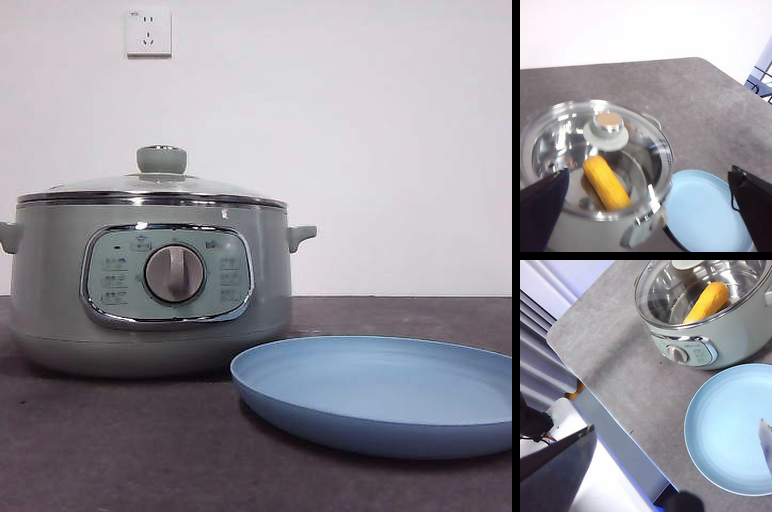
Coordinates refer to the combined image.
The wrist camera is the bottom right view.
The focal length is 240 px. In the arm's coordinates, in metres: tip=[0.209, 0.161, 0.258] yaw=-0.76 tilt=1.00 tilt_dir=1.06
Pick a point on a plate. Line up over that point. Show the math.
Plate: at (754, 428)
Spot straight below the gripper: (740, 495)
Gap right in the picture ~ 0.032 m
Gap up in the picture ~ 0.093 m
Picture right, in the arm's axes = (cos(yaw), sin(yaw)) = (cos(-0.76), sin(-0.76)) = (0.725, -0.689)
Picture up, in the arm's axes = (-sin(yaw), cos(yaw)) = (0.689, 0.725)
Move = gap right * picture right + gap up * picture up = 0.032 * (0.725, -0.689) + 0.093 * (0.689, 0.725) = (0.087, 0.045) m
Target = tip + move = (0.209, 0.161) + (0.087, 0.045) = (0.296, 0.206) m
Length of the move = sqrt(0.087**2 + 0.045**2) = 0.098 m
Lined up before moving (within 0.02 m)? 0.098 >= 0.02, so no
